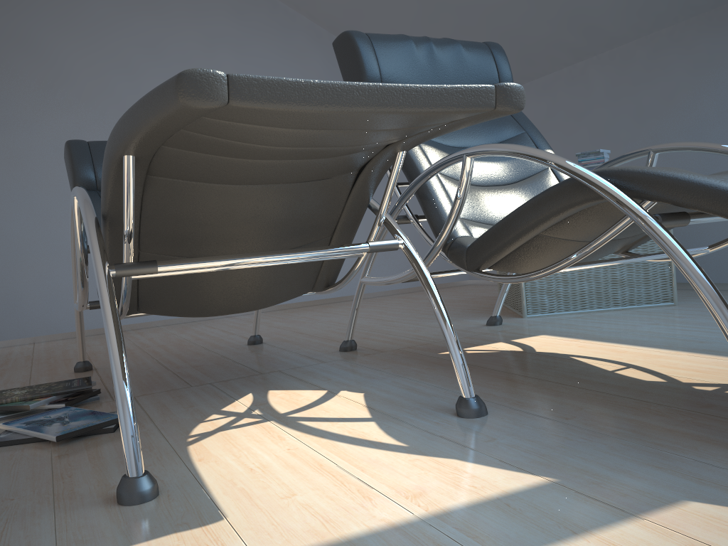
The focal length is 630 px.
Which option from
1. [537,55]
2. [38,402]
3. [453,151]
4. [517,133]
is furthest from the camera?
[537,55]

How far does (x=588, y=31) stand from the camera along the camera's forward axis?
3.86 meters

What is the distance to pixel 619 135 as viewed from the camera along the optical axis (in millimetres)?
3953

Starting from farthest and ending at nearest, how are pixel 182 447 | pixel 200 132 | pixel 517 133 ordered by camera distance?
pixel 517 133 > pixel 182 447 > pixel 200 132

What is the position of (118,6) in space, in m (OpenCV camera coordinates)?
(-1.64, -1.78, 4.21)

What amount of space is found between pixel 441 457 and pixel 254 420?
594 millimetres

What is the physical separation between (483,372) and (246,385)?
77 cm

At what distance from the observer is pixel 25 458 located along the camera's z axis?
4.86ft

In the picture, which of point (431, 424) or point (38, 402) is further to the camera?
point (38, 402)

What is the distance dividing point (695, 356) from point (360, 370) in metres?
1.05

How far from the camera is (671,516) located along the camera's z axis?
90 centimetres

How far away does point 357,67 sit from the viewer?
2336mm

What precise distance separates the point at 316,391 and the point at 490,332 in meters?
1.09

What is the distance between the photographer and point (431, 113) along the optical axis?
3.47 feet

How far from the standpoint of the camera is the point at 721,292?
337 centimetres

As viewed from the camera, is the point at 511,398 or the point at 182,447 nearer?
the point at 182,447

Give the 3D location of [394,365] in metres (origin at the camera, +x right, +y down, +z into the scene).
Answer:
(0.11, 0.32, 2.20)

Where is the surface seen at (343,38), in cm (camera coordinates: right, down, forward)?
(-8, -89, 239)

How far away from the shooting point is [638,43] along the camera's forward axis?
12.4 feet

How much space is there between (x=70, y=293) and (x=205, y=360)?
1.86m

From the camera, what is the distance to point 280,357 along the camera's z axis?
2568 mm

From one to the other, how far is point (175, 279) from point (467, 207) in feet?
3.16

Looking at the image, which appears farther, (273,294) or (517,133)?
(517,133)
